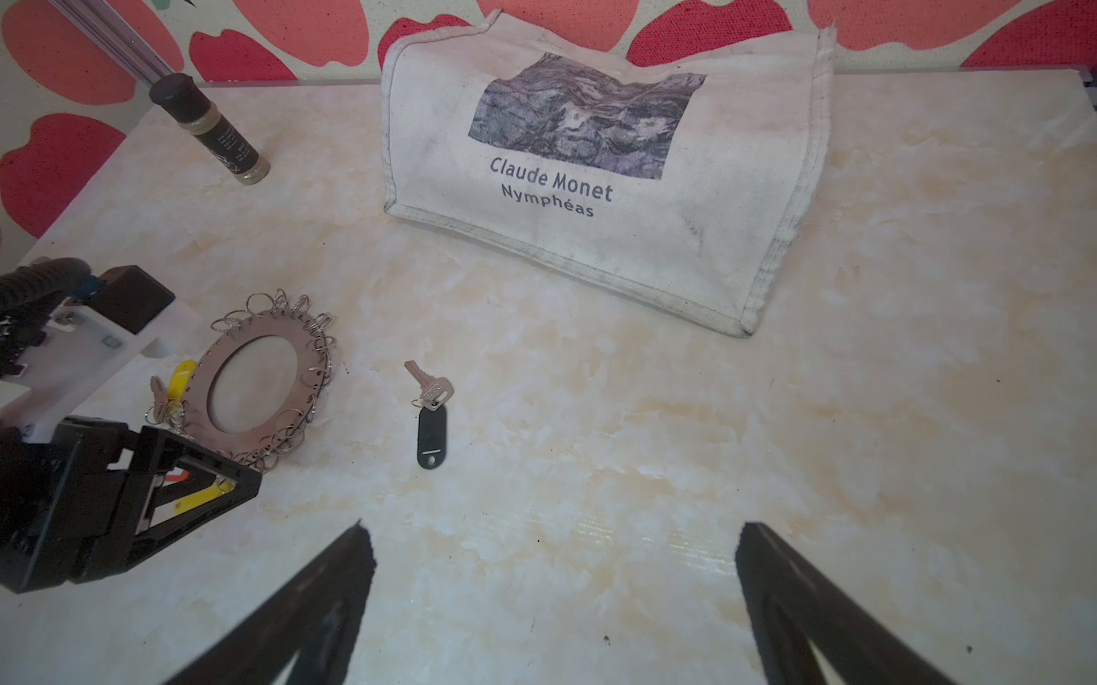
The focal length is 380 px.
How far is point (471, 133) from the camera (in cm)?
31.9
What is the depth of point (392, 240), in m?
0.391
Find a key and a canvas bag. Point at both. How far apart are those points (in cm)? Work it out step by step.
Key: at (432, 417), depth ≈ 30.4 cm
Canvas bag: at (641, 177), depth ≈ 27.2 cm
Offset in the image plane ≈ 23.0 cm
Depth offset = 30.4 − 27.2 = 3.2 cm
Distance = √(offset in the image plane² + depth offset²) = √(23.0² + 3.2²) = 23.2 cm
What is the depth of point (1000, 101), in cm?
34.0
